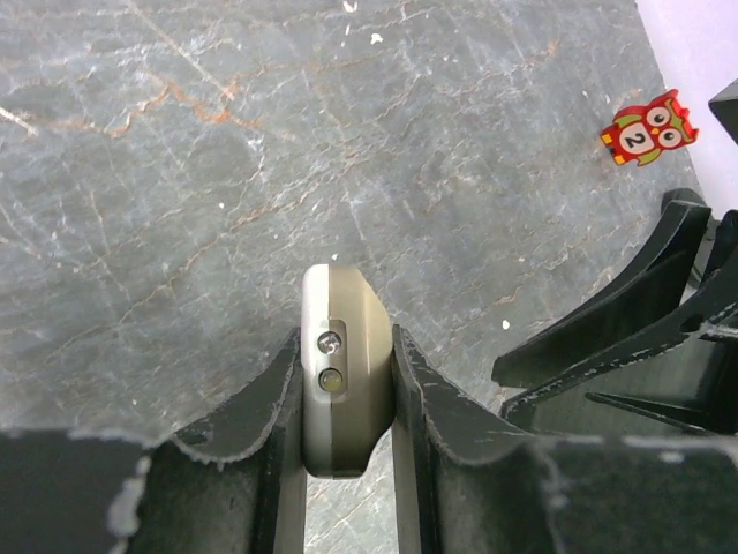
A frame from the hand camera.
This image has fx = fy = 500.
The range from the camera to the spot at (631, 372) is 8 inches.
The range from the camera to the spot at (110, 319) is 7 inches.
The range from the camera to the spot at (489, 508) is 2 inches.
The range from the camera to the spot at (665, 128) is 18 inches.
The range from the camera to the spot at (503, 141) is 15 inches.
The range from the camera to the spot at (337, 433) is 4 inches.
